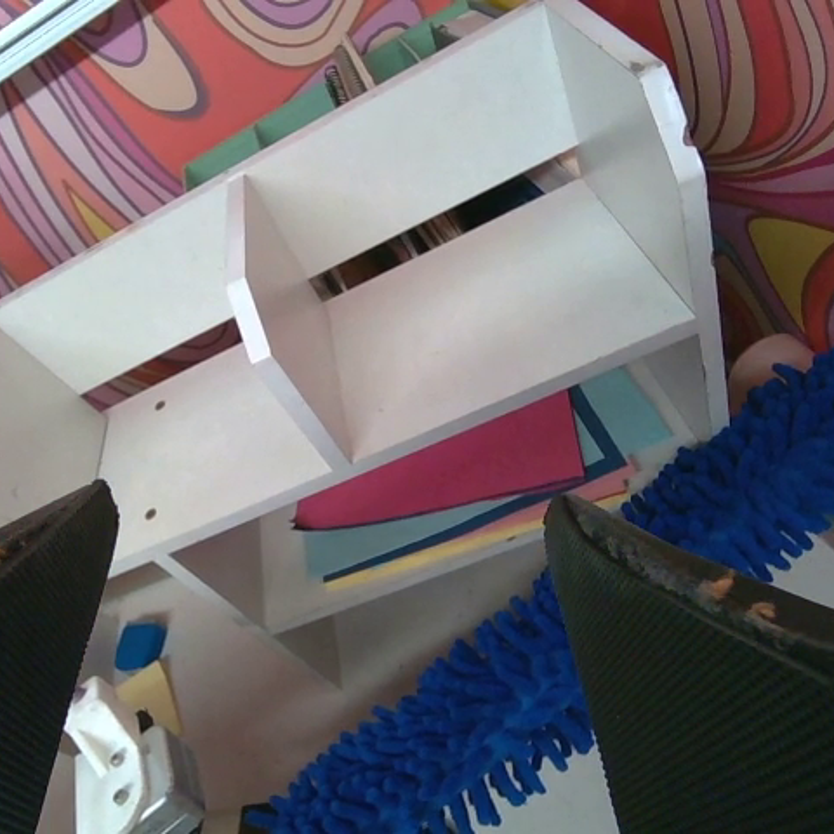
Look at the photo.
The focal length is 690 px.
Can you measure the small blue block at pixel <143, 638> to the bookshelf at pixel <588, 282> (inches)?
20.9
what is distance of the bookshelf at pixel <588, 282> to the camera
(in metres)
0.371
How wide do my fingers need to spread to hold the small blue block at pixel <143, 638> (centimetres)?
4.6
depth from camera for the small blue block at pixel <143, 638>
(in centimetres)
67.5
